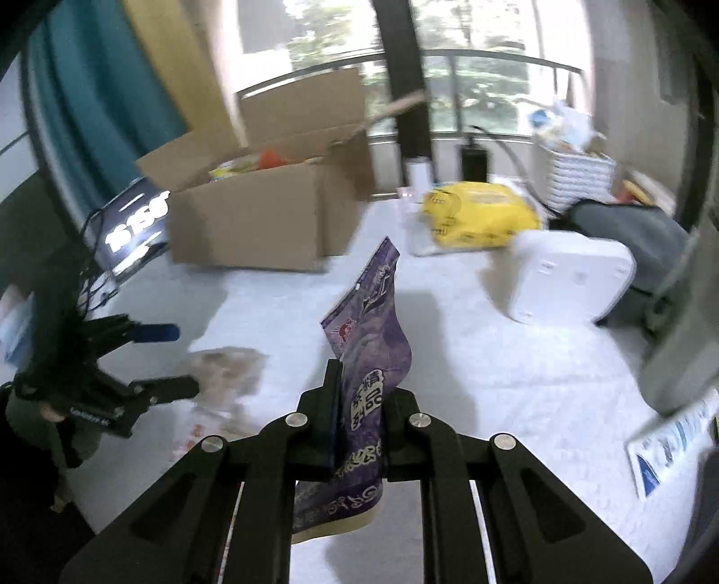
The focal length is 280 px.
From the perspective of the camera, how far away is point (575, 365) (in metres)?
0.168

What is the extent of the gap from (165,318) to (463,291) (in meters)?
0.377

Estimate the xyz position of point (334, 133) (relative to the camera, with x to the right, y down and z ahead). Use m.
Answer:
(-0.038, -0.291, 0.440)

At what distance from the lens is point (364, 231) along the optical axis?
0.380 metres

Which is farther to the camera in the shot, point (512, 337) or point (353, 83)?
point (353, 83)

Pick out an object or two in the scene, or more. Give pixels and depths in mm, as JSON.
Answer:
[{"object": "white counter", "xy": [494, 360], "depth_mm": 196}, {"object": "purple snack pouch", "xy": [375, 342], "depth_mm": 102}, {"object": "open cardboard box", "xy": [252, 225], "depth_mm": 302}]

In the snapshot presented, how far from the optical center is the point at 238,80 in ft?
4.656

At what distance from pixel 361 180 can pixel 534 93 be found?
193.5cm

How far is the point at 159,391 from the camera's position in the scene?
0.144 m

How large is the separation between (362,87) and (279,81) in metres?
1.610

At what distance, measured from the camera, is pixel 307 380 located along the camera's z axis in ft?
0.729

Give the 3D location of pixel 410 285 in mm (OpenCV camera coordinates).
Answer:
(56, -9, 282)

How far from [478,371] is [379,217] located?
27.6 cm

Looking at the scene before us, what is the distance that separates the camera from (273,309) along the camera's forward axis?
29.4 centimetres

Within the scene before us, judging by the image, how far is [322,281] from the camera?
313mm

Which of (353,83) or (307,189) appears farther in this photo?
(353,83)

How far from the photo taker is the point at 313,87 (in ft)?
1.311
